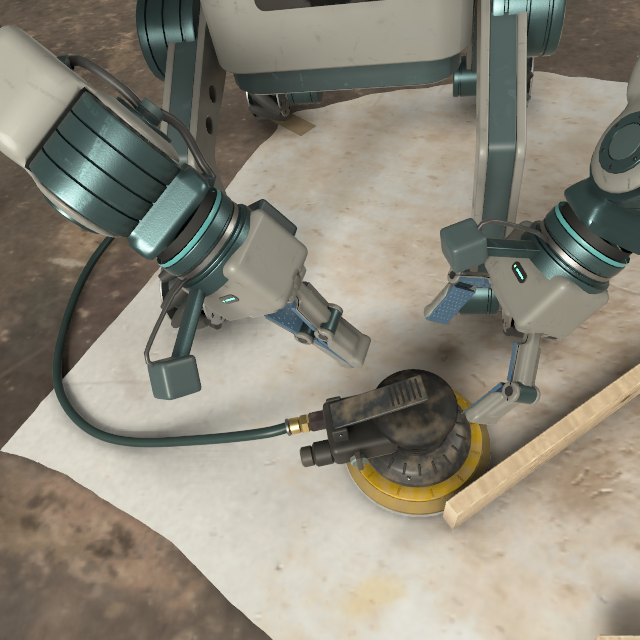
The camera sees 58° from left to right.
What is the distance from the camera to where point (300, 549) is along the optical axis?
0.55 metres

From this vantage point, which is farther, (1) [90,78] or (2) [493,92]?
(1) [90,78]

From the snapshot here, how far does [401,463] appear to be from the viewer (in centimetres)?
53.9

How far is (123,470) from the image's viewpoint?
625 mm

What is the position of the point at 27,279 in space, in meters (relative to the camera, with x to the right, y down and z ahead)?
(-0.432, -0.060, 0.848)

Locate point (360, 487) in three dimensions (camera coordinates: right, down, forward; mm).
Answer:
(40, 165, 565)

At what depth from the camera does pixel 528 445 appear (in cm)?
52.0

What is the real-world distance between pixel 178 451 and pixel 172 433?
25 millimetres

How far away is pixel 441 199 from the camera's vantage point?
32.08 inches

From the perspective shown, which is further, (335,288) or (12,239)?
(12,239)

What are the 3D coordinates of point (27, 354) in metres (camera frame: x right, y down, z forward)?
(-0.385, 0.045, 0.756)

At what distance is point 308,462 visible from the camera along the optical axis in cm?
52.6

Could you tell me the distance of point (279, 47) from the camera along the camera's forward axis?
51.3cm

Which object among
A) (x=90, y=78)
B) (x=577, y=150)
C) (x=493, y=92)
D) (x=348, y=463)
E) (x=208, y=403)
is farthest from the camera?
(x=90, y=78)

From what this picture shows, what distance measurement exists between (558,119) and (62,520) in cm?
87.2

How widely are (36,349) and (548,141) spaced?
78.6 cm

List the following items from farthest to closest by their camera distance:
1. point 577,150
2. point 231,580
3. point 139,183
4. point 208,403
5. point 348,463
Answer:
point 577,150 → point 208,403 → point 348,463 → point 231,580 → point 139,183

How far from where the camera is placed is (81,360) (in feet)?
2.39

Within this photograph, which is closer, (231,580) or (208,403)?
(231,580)

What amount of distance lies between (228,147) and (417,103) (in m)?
0.33

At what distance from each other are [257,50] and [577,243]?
329mm

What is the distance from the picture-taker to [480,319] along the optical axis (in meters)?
0.68

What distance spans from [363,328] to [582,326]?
24.9 centimetres
